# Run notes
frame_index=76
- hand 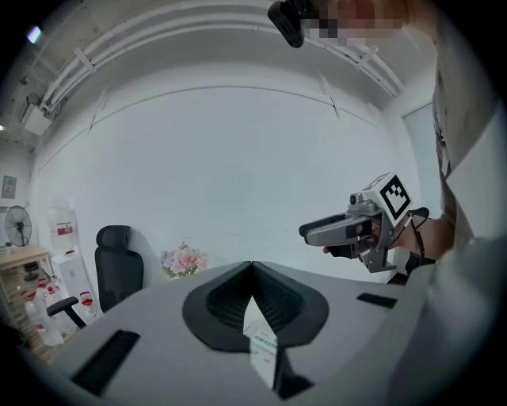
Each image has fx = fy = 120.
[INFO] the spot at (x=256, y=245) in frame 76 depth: 0.67 meters.
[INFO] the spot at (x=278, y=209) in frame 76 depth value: 0.70 meters.
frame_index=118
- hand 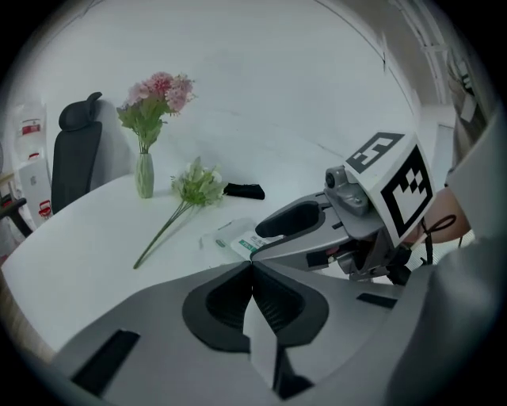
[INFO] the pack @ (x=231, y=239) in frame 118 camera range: 0.18 meters.
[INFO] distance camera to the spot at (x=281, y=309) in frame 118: 0.07 meters.
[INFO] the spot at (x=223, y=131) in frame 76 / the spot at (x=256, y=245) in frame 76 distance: 0.73 meters.
